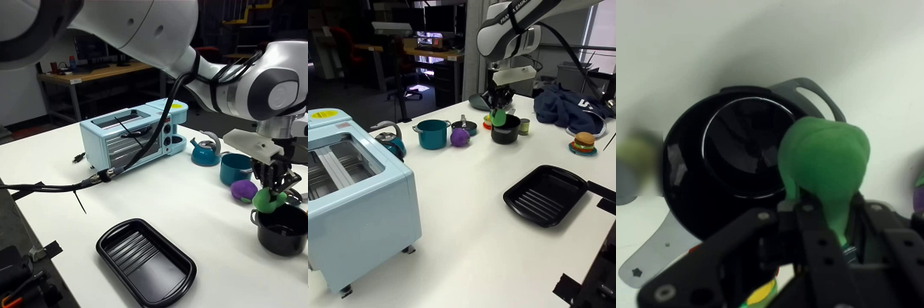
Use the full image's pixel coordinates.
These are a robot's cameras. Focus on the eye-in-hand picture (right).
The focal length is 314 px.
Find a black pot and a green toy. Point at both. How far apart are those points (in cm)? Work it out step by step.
Black pot: at (741, 157), depth ≈ 28.6 cm
Green toy: at (825, 157), depth ≈ 14.9 cm
Gap in the image plane ≈ 5.0 cm
Depth gap = 28.6 - 14.9 = 13.7 cm
Straight-line distance = √(gap in the image plane² + depth gap²) = √(5.0² + 13.7²) = 14.6 cm
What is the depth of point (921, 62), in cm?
25.2
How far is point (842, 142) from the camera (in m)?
0.150
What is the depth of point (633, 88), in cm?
28.0
